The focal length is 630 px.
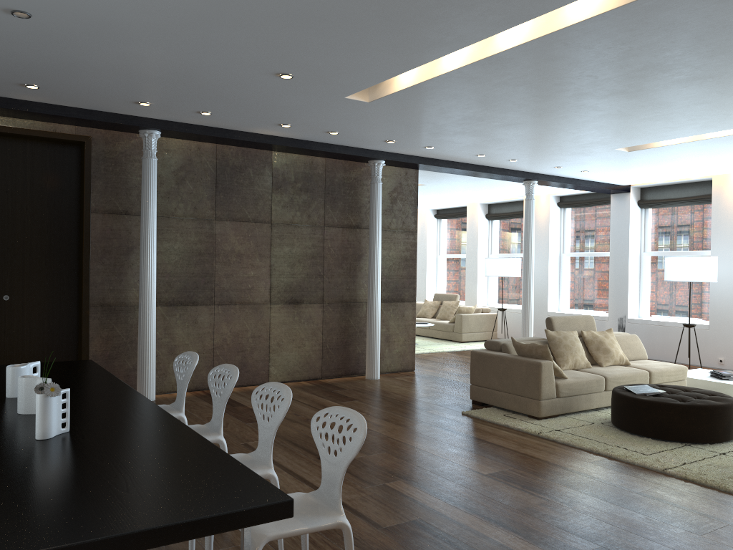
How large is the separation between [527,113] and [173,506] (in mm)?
5293

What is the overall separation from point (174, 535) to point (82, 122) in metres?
5.71

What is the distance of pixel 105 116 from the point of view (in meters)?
6.40

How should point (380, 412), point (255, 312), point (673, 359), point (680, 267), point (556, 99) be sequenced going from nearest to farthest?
point (556, 99), point (380, 412), point (255, 312), point (680, 267), point (673, 359)

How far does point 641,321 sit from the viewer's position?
11.0 meters

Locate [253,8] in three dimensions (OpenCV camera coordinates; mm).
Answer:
(-676, -1590, 3784)

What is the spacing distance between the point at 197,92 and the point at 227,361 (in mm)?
3302

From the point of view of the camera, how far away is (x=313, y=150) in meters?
7.72

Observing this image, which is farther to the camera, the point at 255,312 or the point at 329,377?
the point at 329,377

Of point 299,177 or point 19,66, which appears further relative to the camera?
point 299,177

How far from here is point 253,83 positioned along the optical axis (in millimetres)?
5328

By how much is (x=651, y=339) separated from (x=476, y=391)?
5.39m

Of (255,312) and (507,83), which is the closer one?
(507,83)

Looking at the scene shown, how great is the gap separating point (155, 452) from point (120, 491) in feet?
1.43

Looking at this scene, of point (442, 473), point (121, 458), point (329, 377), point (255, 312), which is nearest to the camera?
point (121, 458)

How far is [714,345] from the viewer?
993 centimetres

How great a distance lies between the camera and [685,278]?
9068 mm

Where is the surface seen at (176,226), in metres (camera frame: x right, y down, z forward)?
(-2.17, -0.55, 7.24)

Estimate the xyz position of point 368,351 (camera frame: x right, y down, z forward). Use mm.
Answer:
(24, 1012, 8423)

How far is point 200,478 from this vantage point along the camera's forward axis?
216 cm

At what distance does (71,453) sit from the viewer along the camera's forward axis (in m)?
2.41

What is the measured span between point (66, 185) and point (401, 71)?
13.1 ft

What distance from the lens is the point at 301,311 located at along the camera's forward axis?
26.7 ft
